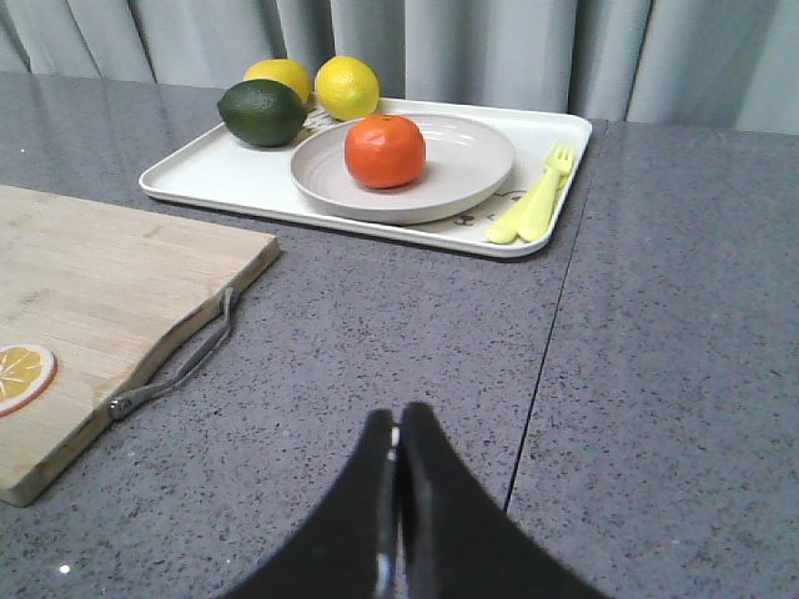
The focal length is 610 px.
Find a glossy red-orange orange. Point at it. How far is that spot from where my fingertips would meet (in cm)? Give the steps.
Where the fingertips would meet: pixel (407, 452), depth ~ 11.7 cm
Glossy red-orange orange: pixel (383, 144), depth ~ 50.8 cm
Forward = object depth - fingertip depth = 50.8 - 11.7 = 39.1 cm
Right of the fingertips ~ -1.7 cm
Down from the fingertips ~ -15.0 cm
Distance = sqrt(forward**2 + right**2 + down**2) = sqrt(39.1**2 + (-1.7)**2 + (-15.0)**2) = 41.9 cm
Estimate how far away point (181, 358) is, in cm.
37.9
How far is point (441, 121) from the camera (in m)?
0.63
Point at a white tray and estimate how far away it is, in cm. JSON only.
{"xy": [217, 171], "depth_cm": 60.8}
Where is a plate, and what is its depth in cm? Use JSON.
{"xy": [470, 156], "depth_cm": 58.1}
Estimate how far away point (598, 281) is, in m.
0.41
